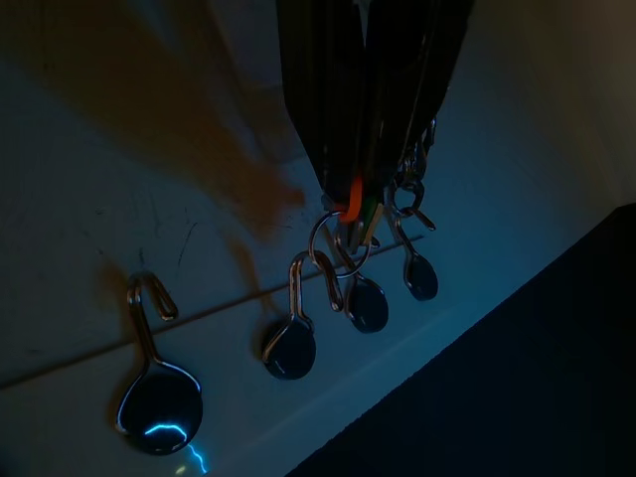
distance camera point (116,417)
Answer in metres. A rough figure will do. Its depth is about 0.09 m.
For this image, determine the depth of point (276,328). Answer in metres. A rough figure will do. It's 0.13 m away.
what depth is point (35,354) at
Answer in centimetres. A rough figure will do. I'd estimate 8 cm.
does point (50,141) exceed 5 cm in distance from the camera Yes
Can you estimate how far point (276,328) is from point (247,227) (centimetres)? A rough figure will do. It's about 3 cm.
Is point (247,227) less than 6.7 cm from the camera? No
